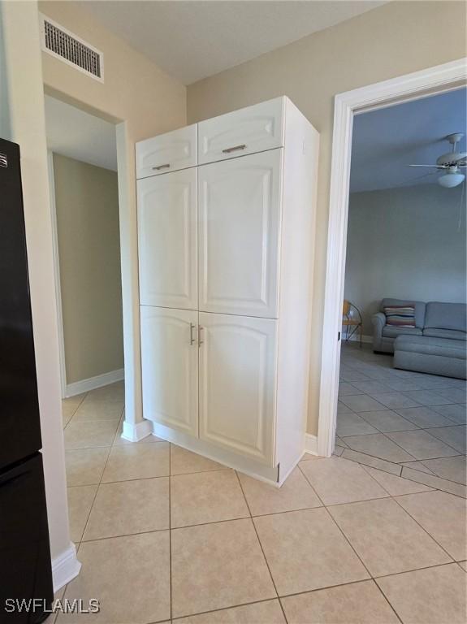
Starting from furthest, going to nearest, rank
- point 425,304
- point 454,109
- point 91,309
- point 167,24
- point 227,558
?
point 425,304 > point 91,309 > point 454,109 > point 167,24 > point 227,558

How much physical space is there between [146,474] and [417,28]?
2988 mm

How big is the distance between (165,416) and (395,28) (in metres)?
2.76

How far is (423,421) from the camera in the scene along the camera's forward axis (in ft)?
8.94

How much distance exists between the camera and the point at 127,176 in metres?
2.12

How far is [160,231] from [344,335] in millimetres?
4875

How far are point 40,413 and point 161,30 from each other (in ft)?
7.27

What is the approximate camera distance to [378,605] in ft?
3.92

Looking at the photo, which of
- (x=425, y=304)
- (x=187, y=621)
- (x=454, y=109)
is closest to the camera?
(x=187, y=621)

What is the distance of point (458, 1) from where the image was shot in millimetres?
1495

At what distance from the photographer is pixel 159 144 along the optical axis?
2.01 metres

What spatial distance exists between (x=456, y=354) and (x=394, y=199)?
9.39 feet

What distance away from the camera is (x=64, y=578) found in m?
1.26

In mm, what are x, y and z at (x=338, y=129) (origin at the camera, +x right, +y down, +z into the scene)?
(639, -1112, 1862)

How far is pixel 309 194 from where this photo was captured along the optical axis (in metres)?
1.87

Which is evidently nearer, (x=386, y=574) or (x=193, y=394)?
(x=386, y=574)

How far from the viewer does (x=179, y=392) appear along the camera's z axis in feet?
7.04

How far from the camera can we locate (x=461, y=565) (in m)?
1.36

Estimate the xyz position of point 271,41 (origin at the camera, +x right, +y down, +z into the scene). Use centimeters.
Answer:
(24, -172, 194)

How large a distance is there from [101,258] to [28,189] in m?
2.56

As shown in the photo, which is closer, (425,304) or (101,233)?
(101,233)

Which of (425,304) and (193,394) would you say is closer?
(193,394)

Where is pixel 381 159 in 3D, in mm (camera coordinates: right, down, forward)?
(1900, -1957, 3924)
